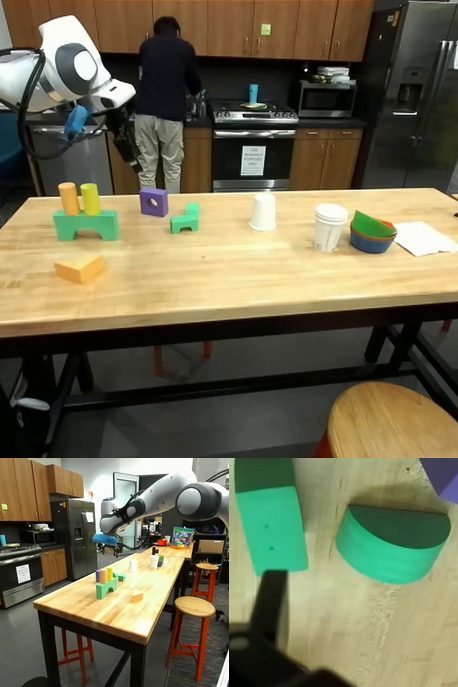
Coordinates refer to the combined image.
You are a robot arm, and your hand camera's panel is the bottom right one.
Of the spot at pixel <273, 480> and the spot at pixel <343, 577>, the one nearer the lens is the spot at pixel <273, 480>.
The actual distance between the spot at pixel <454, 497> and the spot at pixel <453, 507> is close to eleven centimetres.
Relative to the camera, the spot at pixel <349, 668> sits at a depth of fifty-three centimetres.
